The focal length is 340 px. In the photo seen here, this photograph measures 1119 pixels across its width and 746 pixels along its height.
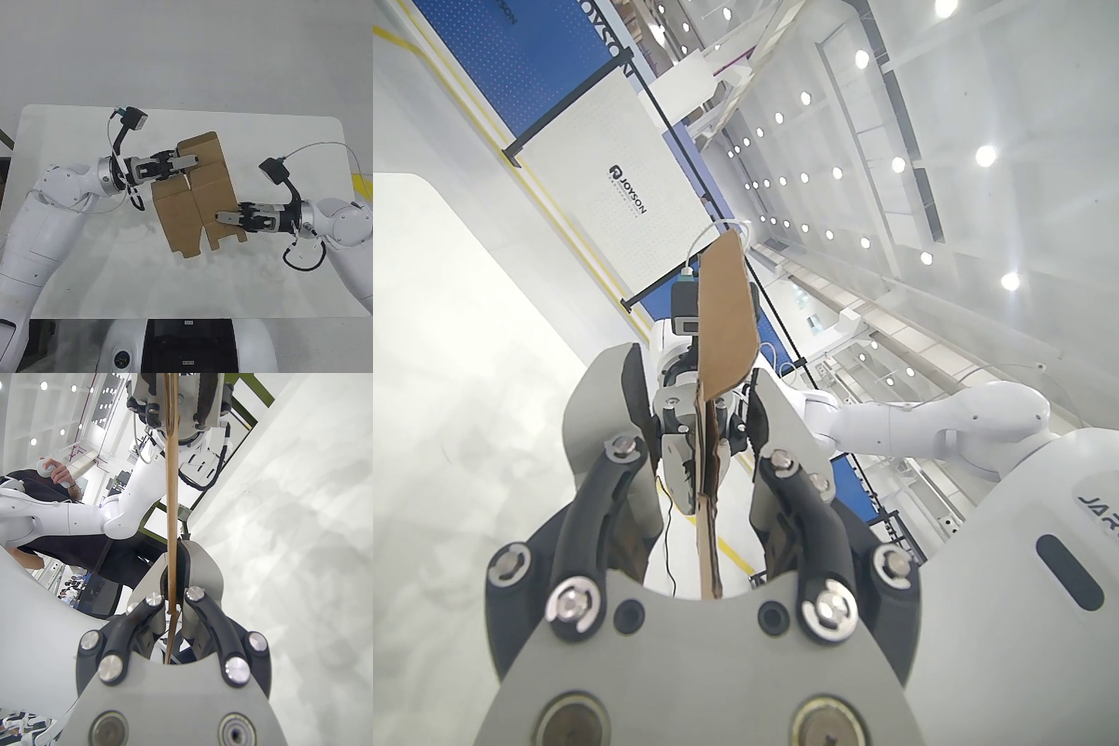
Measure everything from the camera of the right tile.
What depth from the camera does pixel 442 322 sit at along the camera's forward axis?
34.7 centimetres

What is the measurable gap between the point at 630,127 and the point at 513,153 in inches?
35.01

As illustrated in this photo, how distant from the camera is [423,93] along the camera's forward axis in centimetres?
161.8

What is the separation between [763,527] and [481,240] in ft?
6.74

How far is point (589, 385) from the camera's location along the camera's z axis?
104 mm

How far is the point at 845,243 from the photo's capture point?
684.0cm

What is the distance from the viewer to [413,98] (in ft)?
4.91

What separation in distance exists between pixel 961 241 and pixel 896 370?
268.5cm

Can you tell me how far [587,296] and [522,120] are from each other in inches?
52.33

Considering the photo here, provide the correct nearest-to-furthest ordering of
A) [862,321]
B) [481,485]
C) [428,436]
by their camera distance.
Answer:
[428,436], [481,485], [862,321]

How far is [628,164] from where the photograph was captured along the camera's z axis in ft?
7.89

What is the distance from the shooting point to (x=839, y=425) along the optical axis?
586 millimetres

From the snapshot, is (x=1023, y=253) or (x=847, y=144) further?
(x=847, y=144)

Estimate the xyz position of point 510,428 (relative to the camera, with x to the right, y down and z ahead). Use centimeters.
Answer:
(-28.2, 6.7, 37.0)

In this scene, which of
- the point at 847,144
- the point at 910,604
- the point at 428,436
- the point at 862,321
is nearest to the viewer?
the point at 910,604

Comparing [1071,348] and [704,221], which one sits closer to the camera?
[704,221]

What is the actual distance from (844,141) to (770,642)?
6.44m

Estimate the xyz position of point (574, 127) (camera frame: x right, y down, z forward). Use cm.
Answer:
(-121.5, -176.7, 224.5)

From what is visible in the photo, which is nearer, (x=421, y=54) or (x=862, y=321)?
(x=421, y=54)

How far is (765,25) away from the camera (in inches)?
175.84

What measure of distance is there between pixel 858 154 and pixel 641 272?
4.20m

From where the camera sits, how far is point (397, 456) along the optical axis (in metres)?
0.24

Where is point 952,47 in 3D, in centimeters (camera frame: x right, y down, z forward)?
(197.5, -308.3, 317.4)
